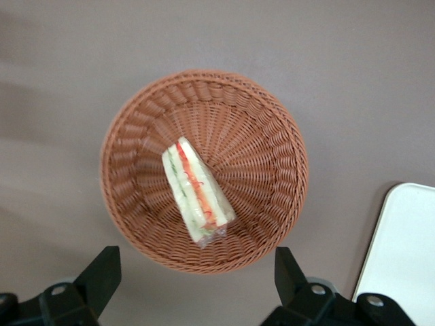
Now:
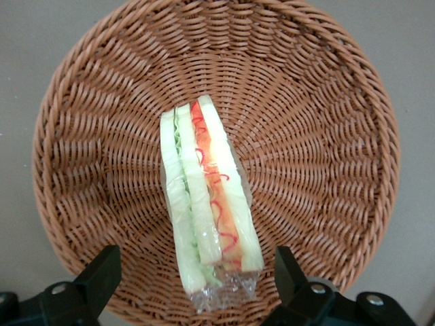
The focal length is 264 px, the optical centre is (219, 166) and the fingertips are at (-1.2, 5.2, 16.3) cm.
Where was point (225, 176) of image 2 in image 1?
[201, 183]
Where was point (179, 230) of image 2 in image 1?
[184, 216]
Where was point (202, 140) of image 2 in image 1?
[186, 166]
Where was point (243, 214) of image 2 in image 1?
[213, 200]
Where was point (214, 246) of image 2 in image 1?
[202, 219]
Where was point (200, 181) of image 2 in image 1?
[190, 189]
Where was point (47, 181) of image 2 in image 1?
[110, 194]
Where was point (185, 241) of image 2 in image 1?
[188, 220]
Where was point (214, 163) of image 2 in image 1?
[194, 177]
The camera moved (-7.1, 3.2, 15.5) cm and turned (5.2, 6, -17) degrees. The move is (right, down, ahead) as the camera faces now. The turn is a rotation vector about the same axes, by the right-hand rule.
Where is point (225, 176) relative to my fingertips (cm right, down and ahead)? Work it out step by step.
Match in image 1: (201, 183)
Lens distortion: small
With the camera's turn undone = (201, 183) rotated by (-5.2, -6, 17) degrees = (165, 197)
Disparity in x = 165 − 225 = -60 px
Pixels from centre = 165 − 219 = -54 px
Depth = (focal length × move right − pixels from centre × move ahead) / disparity = (264 × (-7.1) − (-54) × 15.5) / (-60) = (-1874.4 − (-837)) / (-60) = -1037.4 / (-60) = 17.3 cm
Right of the camera = (x − centre x) × depth / focal length = (225 − 219) × 17.3 / 264 = 0.4 cm
Down from the camera = (y − centre y) × depth / focal length = (176 − 166) × 17.3 / 264 = 0.7 cm
Offset = (right, down, depth) − fingertips = (0.4, 0.7, 17.3) − (-1.2, 5.2, 16.3) = (1.6, -4.5, 1.0) cm
If I closed now, would that point be between the fingertips? no
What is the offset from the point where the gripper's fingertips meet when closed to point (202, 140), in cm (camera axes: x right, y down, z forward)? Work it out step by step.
Match in image 1: (186, 166)
Lens distortion: small
With the camera's turn undone = (186, 166) rotated by (-5.2, -6, 17) degrees = (156, 176)
Disparity in x = 156 − 202 = -46 px
Pixels from centre = 156 − 219 = -63 px
Depth = (focal length × move right − pixels from centre × move ahead) / disparity = (264 × (-7.1) − (-63) × 15.5) / (-46) = (-1874.4 − (-976.5)) / (-46) = -897.9 / (-46) = 19.5 cm
Right of the camera = (x − centre x) × depth / focal length = (202 − 219) × 19.5 / 264 = -1.3 cm
Down from the camera = (y − centre y) × depth / focal length = (140 − 166) × 19.5 / 264 = -1.9 cm
Offset = (right, down, depth) − fingertips = (-1.3, -1.9, 19.5) − (-1.2, 5.2, 16.3) = (-0.1, -7.1, 3.2) cm
If I closed now, would that point be between the fingertips? no
